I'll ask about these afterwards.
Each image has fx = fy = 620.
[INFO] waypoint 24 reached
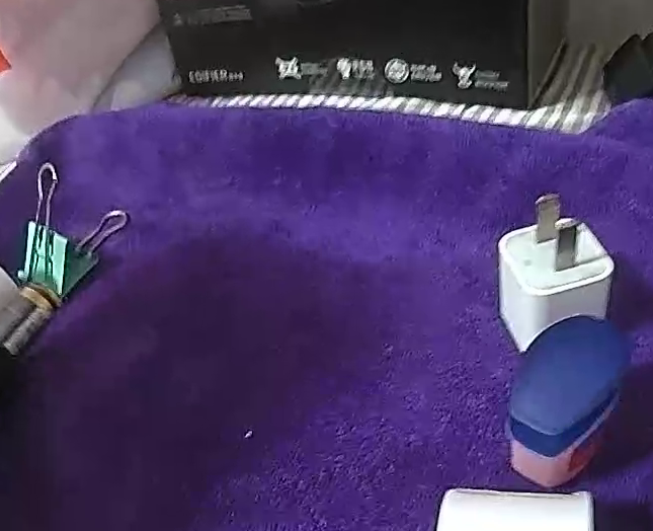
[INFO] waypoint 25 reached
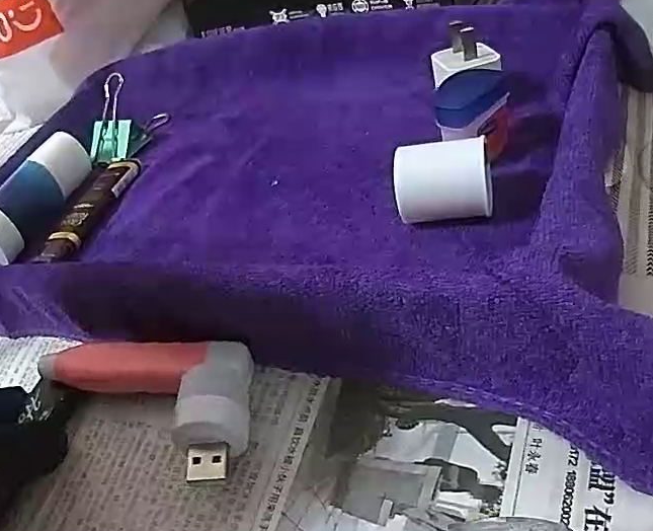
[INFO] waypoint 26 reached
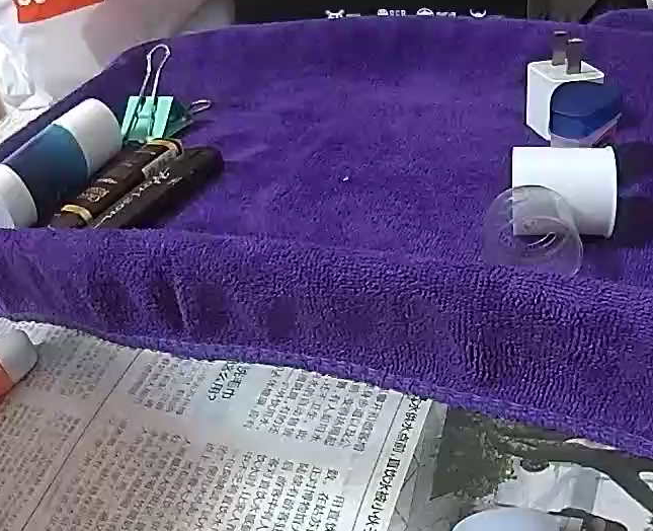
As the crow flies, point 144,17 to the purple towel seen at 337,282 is 35.8 centimetres.
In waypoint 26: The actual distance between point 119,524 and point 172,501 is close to 1.6 centimetres.
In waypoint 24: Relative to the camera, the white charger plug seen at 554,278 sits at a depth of 15.5 centimetres.
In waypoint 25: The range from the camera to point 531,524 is 10.5 centimetres.
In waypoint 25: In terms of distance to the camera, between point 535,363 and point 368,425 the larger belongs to point 368,425.
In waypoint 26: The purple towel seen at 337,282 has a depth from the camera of 14.3 centimetres.
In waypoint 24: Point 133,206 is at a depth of 28.5 centimetres.
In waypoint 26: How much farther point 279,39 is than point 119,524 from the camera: 19.8 centimetres.
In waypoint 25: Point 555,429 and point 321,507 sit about 6.6 centimetres from each other.
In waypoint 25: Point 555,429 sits 14.9 centimetres from the camera.
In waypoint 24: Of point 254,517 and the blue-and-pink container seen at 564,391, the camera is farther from point 254,517.
